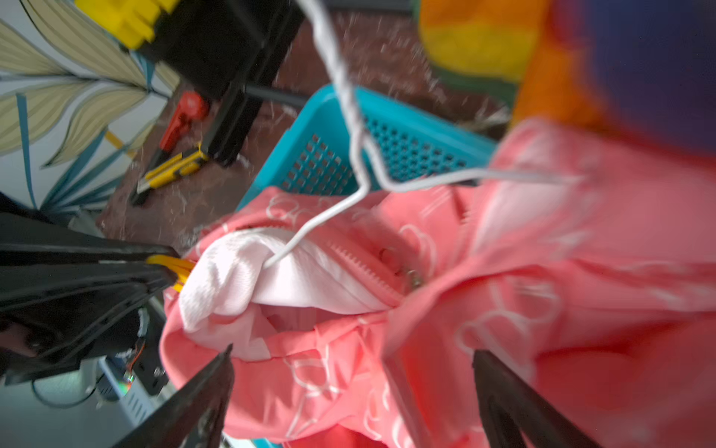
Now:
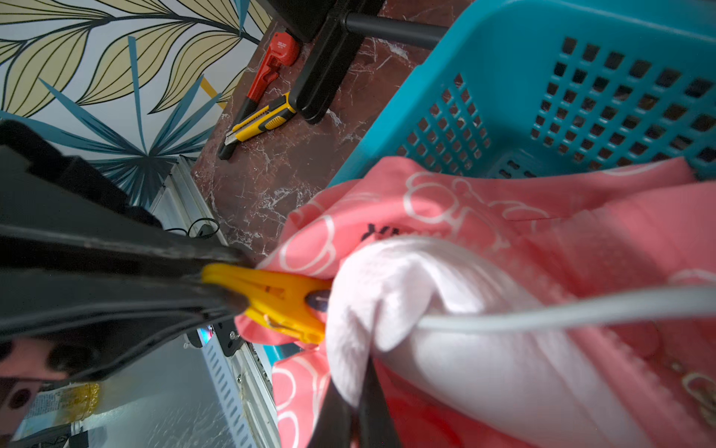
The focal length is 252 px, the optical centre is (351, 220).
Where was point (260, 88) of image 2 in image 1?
[172, 139]
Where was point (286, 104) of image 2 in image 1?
[199, 152]
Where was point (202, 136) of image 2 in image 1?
[107, 186]
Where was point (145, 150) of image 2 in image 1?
[36, 206]
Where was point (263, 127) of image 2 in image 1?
[178, 173]
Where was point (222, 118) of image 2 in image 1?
[131, 168]
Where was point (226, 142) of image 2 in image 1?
[138, 190]
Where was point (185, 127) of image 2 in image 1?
[87, 179]
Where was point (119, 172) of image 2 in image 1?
out of view
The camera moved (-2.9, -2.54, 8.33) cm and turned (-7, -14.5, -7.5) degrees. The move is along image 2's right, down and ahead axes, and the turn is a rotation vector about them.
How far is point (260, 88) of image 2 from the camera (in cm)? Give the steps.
Match in image 1: (172, 139)
Lens distortion: small, but non-square pixels can throw off triangulation
Depth ≈ 41.5 cm
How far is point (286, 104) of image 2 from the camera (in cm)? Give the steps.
Match in image 1: (199, 152)
Lens distortion: small, but non-square pixels can throw off triangulation
Depth ≈ 35.6 cm
